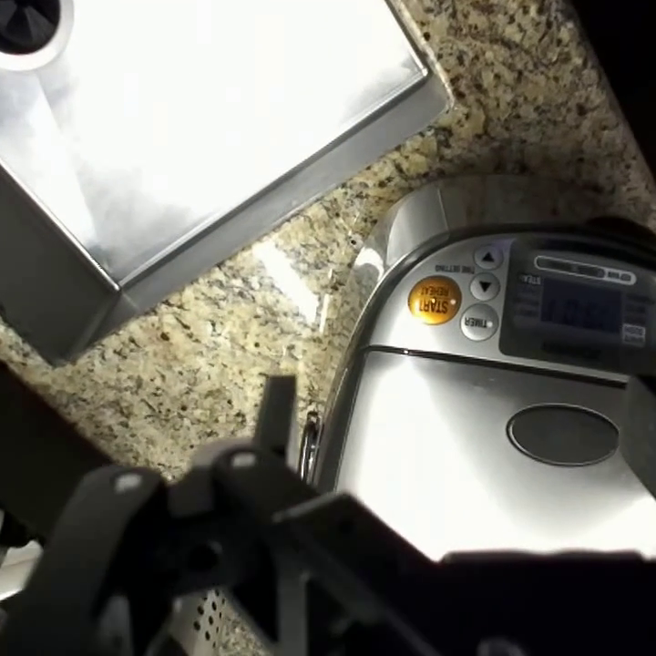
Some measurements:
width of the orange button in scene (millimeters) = 27
